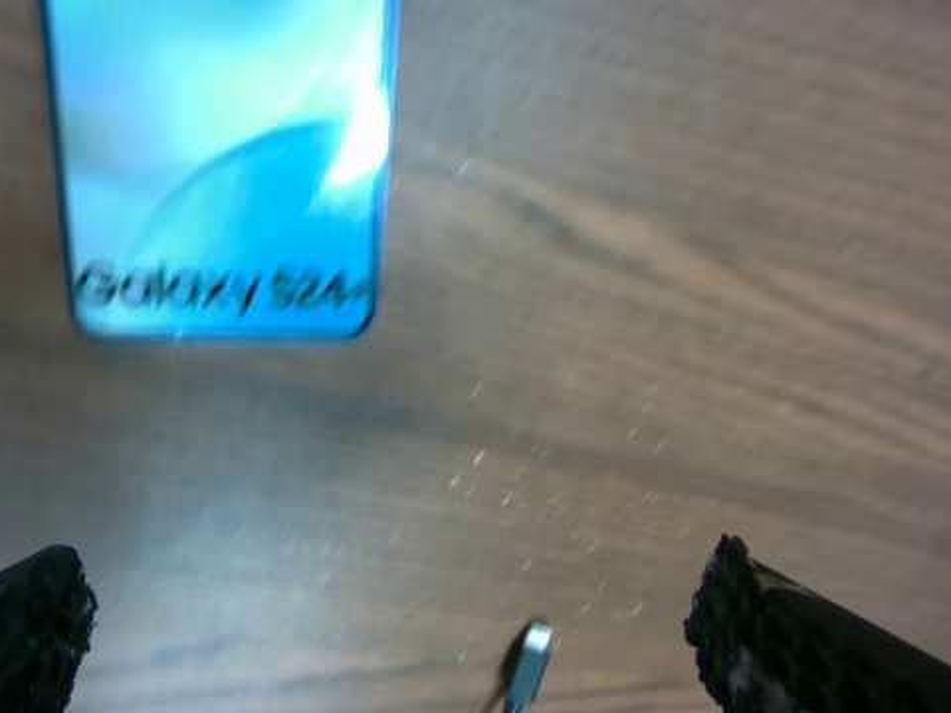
Work out how far the gripper fingertips are from the phone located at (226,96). In mm, please. Roughly is fine. Leave out the unit.
114
